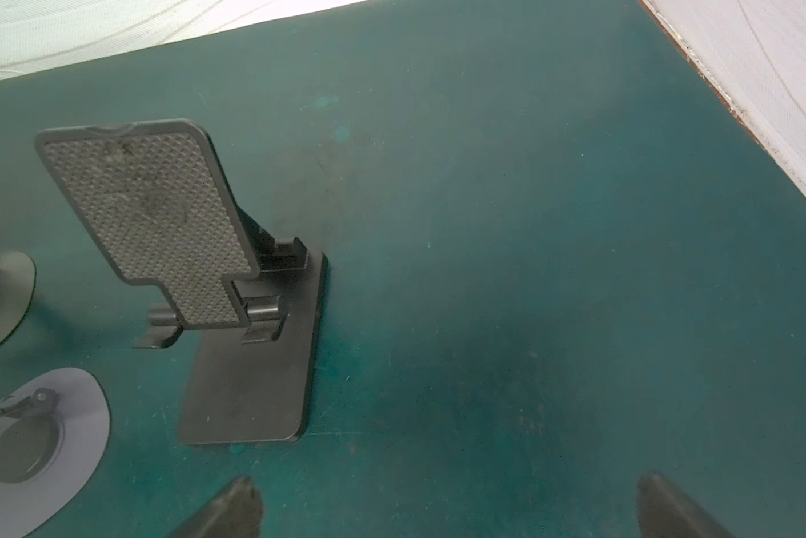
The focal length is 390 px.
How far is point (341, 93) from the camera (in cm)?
34.0
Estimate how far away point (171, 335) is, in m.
0.20
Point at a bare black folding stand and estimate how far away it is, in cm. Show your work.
Pixel: (141, 182)
Edges: (141, 122), (296, 437)
Size in pixels = √((296 - 141)² + (437 - 122)²) = 351 px
True size ≈ 15.5 cm
Depth = focal length × true size / size in pixels = 390 × 15.5 / 351 = 17.2 cm
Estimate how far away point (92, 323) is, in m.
0.25
